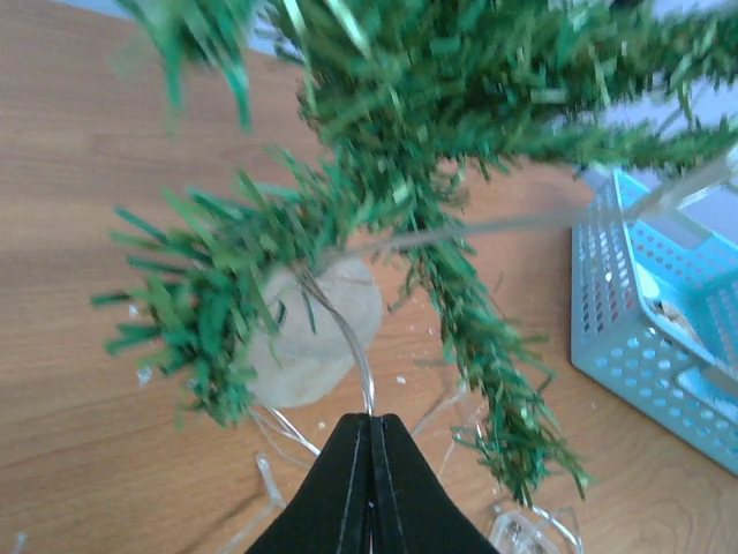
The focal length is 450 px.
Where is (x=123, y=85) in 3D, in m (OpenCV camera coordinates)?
(-0.196, -0.156, 0.362)

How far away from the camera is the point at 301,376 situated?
0.725ft

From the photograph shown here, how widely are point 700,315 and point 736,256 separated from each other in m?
0.080

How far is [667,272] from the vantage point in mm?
571

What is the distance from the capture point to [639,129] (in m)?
0.164

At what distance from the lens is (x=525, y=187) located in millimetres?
593

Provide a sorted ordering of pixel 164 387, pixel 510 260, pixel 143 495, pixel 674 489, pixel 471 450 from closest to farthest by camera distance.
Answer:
pixel 143 495
pixel 164 387
pixel 471 450
pixel 674 489
pixel 510 260

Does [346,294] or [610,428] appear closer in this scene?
[346,294]

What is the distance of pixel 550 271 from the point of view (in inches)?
18.70

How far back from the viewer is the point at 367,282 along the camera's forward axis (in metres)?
0.263

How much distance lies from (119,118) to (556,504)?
1.333ft

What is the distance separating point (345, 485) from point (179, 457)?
17.0cm

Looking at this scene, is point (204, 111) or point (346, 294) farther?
point (204, 111)

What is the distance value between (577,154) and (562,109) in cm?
2.3

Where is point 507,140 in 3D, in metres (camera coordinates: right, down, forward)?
(0.051, -0.049, 0.161)

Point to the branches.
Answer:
(392, 150)

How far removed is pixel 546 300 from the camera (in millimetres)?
434

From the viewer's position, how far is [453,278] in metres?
0.151
